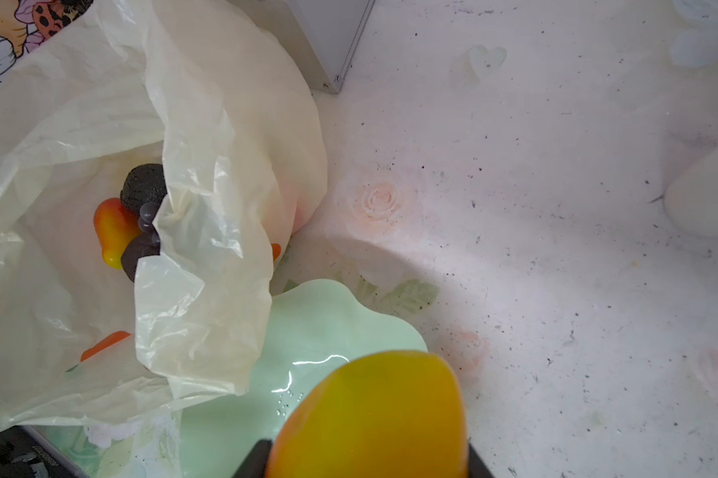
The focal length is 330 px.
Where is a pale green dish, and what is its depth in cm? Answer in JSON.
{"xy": [325, 331], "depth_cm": 29.5}
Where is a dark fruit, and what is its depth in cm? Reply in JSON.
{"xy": [145, 186], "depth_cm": 35.0}
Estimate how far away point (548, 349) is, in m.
0.266
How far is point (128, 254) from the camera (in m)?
0.345
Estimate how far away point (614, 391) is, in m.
0.250
